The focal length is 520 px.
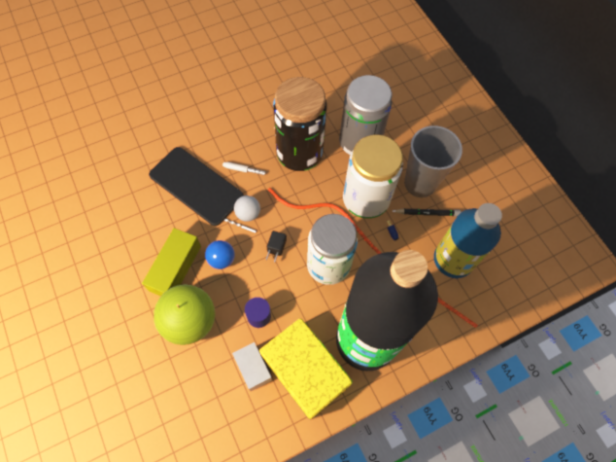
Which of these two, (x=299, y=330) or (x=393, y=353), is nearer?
(x=393, y=353)

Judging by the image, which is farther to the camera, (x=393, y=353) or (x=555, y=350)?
(x=555, y=350)

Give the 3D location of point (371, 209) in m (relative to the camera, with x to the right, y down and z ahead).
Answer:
(0.096, -0.032, 0.783)

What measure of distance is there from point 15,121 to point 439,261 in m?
0.736

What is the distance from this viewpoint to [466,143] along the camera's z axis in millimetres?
879

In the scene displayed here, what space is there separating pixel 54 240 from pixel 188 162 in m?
0.234

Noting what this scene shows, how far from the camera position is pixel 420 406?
4.744 feet

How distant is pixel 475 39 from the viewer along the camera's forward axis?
1.052 meters

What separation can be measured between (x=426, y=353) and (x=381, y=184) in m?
0.248

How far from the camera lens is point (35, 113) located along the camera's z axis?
885 mm

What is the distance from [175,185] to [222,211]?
8.9 cm

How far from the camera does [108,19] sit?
0.973 m

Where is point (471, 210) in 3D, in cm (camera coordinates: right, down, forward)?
(21.7, -2.7, 68.7)

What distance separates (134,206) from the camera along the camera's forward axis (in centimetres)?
81.9

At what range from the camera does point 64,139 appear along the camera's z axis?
0.866m

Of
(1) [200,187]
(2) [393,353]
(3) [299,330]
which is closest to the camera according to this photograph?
(2) [393,353]

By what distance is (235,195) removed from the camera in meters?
0.821

